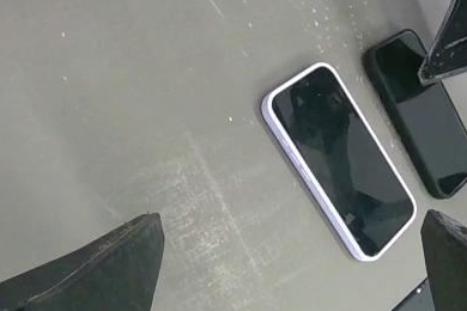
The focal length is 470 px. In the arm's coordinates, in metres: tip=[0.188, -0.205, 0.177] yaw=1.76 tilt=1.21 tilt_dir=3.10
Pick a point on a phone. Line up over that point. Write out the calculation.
Phone: pixel (317, 122)
Spot straight below the gripper: (154, 258)
Gap right in the image ≈ 0.113 m
Gap up in the image ≈ 0.106 m
Image right, in the arm's axes = (cos(yaw), sin(yaw)) = (cos(1.76), sin(1.76)) = (-0.188, 0.982)
Image up, in the arm's axes = (-sin(yaw), cos(yaw)) = (-0.982, -0.188)
Move = gap right × image right + gap up × image up = 0.113 × (-0.188, 0.982) + 0.106 × (-0.982, -0.188) = (-0.125, 0.091) m
Goal = tip + move = (0.188, -0.205) + (-0.125, 0.091) = (0.063, -0.114) m
Length of the move = √((-0.125)² + 0.091²) = 0.155 m
Lined up to begin with (within 0.02 m)? 0.155 ≥ 0.02, so no
